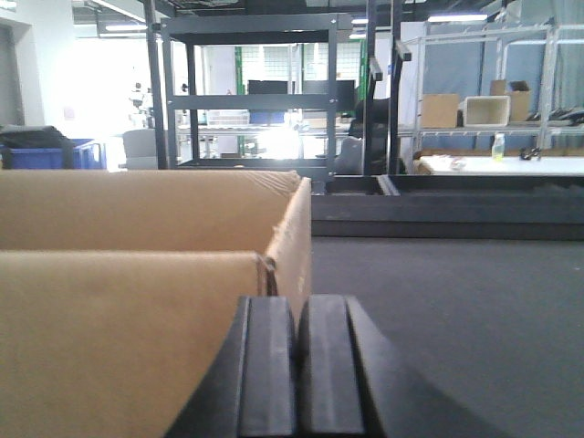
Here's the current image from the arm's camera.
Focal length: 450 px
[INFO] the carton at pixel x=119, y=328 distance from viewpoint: 208 mm
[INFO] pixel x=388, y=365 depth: 82 mm
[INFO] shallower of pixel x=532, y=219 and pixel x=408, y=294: pixel x=408, y=294
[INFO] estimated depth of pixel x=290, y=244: 281 mm
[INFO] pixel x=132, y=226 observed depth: 498 mm
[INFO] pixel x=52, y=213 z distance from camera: 498 mm
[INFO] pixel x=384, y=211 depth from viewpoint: 1010 mm
